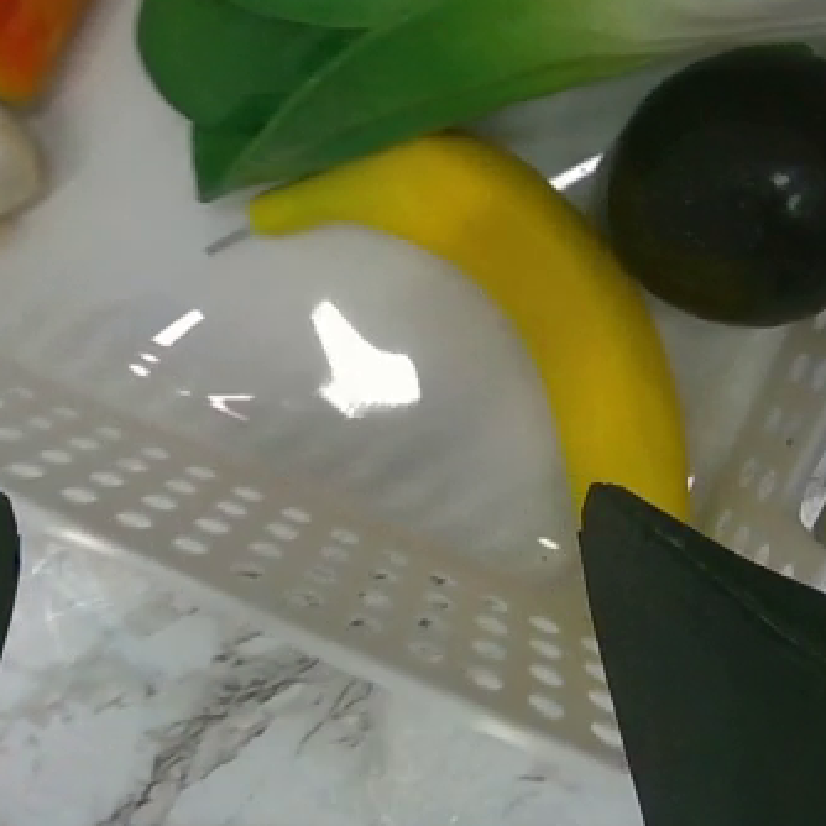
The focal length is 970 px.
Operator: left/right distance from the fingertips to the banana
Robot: right 3.7cm
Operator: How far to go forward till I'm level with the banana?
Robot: approximately 11.5cm
